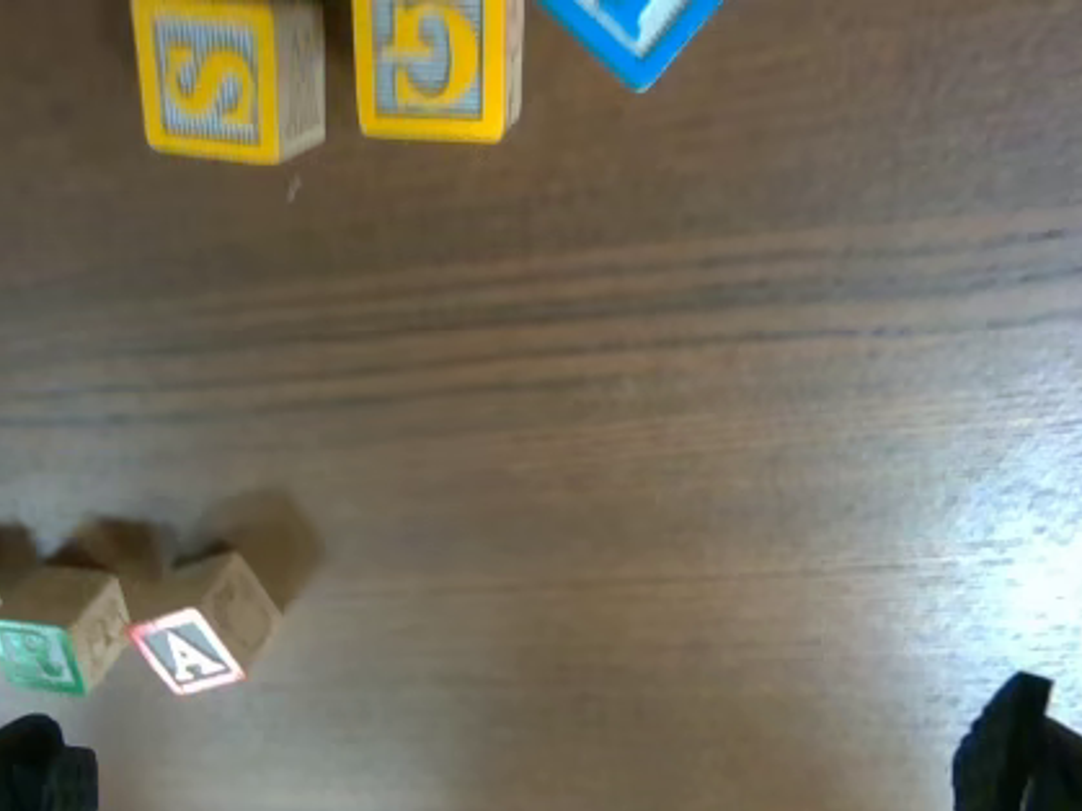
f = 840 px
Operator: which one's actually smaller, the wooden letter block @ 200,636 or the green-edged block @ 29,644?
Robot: The green-edged block
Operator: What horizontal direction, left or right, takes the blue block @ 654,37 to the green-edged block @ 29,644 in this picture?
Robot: Left
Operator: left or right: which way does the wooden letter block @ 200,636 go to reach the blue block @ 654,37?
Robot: Right
